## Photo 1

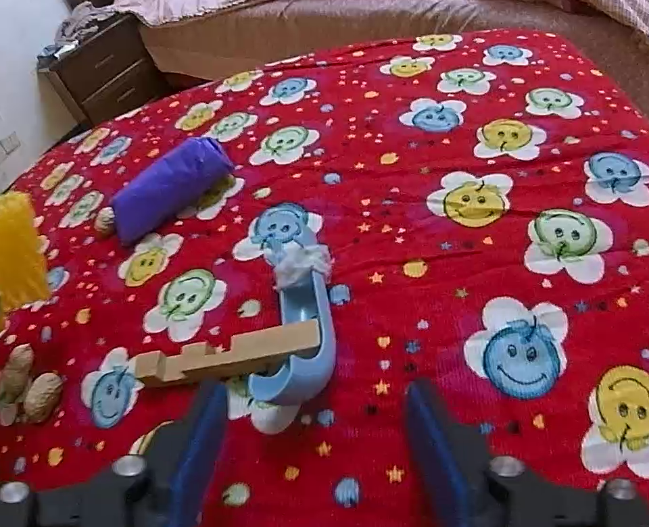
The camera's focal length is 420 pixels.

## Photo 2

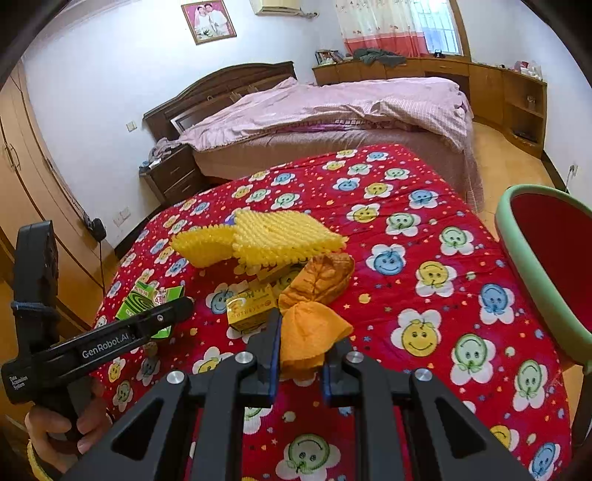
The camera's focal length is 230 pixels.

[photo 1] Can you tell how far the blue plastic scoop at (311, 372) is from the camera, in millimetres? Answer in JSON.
{"value_mm": 121}

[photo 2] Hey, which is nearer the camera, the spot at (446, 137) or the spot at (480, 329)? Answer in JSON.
{"value": "spot at (480, 329)"}

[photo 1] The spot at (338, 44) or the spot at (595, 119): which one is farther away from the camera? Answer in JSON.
{"value": "spot at (338, 44)"}

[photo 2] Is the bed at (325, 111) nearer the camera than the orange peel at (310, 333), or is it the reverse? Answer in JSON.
{"value": "orange peel"}

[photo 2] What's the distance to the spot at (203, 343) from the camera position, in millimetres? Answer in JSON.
{"value_mm": 183}

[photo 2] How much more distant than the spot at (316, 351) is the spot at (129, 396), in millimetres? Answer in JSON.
{"value_mm": 73}

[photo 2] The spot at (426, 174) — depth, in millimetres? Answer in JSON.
{"value_mm": 261}

